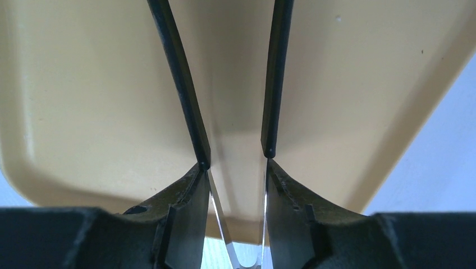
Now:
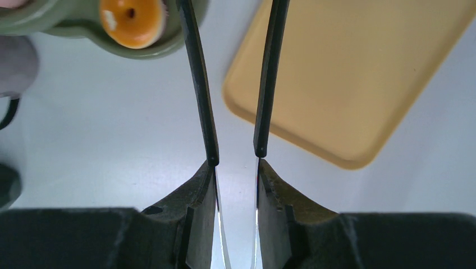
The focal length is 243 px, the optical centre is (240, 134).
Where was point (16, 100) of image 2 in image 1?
out of view
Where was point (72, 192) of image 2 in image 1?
out of view
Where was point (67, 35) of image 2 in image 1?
out of view
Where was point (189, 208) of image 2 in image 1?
on the gripper
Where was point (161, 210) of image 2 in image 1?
on the gripper
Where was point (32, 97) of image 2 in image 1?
out of view
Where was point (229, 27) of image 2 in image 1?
out of view
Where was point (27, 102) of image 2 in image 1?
out of view
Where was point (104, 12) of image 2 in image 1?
out of view
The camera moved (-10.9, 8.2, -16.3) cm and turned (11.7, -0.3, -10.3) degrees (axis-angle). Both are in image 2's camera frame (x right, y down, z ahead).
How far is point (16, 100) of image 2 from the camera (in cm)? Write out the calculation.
Same point in image 1: out of view, so can't triangulate
Depth by eye: about 28.9 cm
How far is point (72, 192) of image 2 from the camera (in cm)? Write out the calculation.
Same point in image 1: out of view, so can't triangulate
Depth by eye: about 34.3 cm
